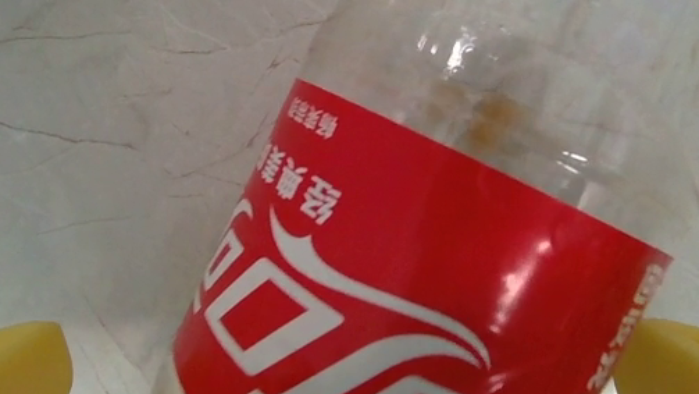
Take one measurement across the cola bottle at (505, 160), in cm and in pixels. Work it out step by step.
Actual span ≈ 8.7 cm
Edge pixels: (306, 64), (672, 240)
Span in pixels = sqrt((672 - 306)^2 + (240 - 64)^2) = 406 px
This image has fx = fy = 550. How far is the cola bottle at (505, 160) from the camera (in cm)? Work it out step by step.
Depth = focal length * actual span / span in pixels = 550 * 8.7 / 406 = 11.8 cm
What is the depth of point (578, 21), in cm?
11.6
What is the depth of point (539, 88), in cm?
11.7
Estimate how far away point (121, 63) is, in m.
0.127
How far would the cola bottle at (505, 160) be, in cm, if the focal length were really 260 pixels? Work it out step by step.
Depth = focal length * actual span / span in pixels = 260 * 8.7 / 406 = 5.6 cm
